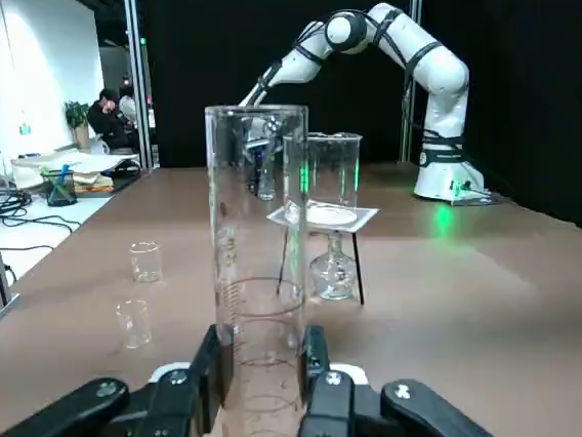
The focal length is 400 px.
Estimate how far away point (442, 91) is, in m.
1.09
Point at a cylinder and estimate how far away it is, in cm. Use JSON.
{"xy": [258, 169], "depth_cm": 11.8}
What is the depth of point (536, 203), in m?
1.08
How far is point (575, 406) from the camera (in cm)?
40.0
